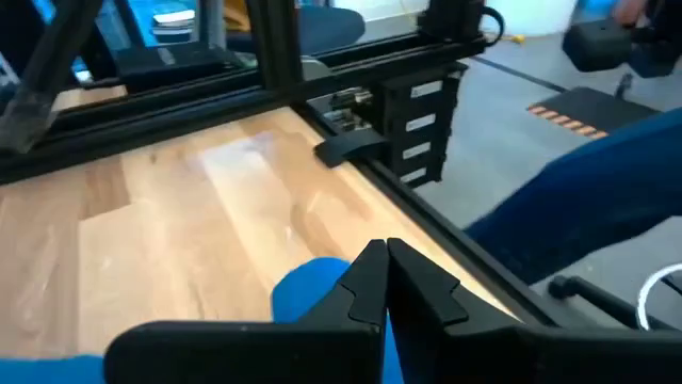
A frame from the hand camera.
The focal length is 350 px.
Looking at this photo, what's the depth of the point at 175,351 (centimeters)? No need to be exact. 4
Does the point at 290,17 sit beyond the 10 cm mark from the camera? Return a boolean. true
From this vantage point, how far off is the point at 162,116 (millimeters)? 299
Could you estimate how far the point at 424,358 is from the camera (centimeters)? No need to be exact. 6
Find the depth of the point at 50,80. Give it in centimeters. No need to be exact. 24
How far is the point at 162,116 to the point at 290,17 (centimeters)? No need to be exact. 14
